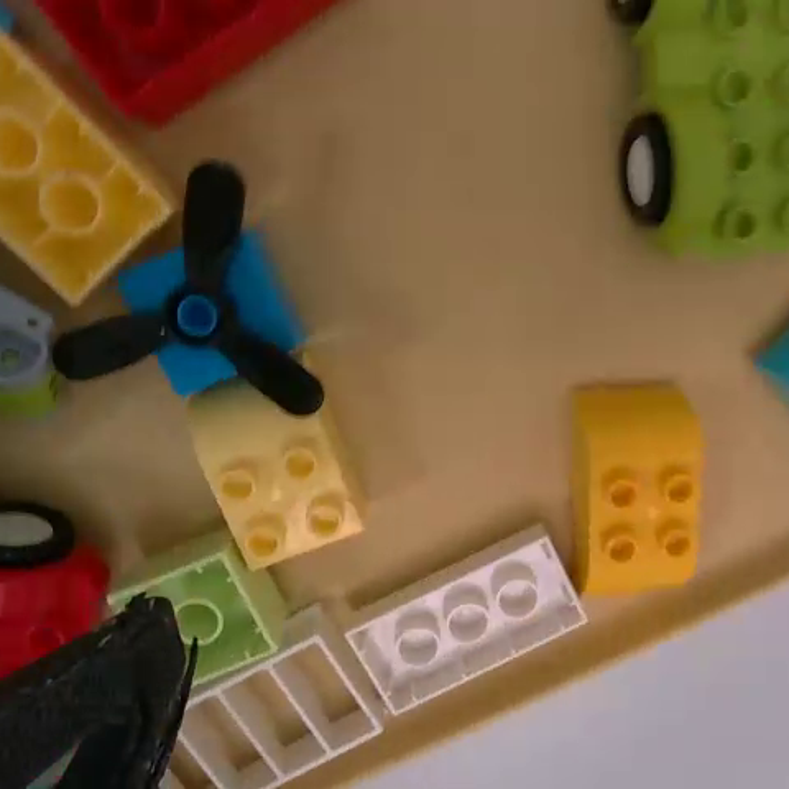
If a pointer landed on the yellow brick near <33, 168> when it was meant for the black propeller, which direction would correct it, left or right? right
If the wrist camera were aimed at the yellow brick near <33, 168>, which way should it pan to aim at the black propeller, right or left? right
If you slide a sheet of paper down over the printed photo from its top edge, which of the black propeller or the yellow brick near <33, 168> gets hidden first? the yellow brick
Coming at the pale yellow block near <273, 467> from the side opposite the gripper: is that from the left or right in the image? left
